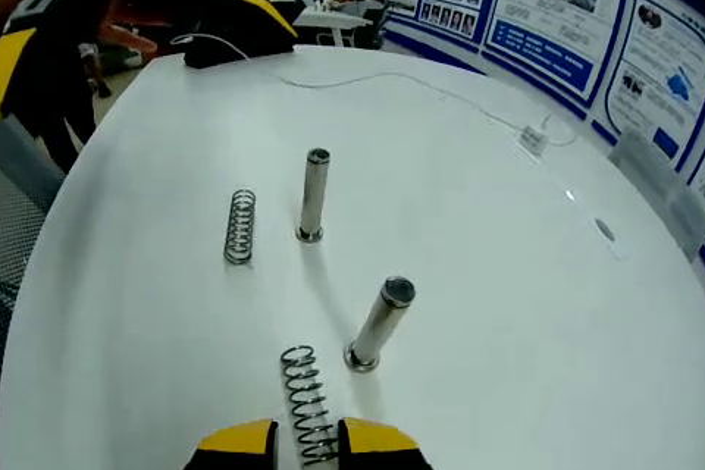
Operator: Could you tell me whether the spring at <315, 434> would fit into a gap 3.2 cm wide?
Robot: Yes
